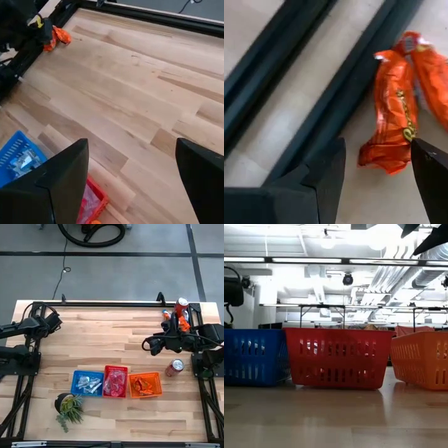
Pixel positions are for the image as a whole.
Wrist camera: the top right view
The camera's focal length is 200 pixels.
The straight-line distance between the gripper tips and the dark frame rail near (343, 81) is 5.2 centimetres.
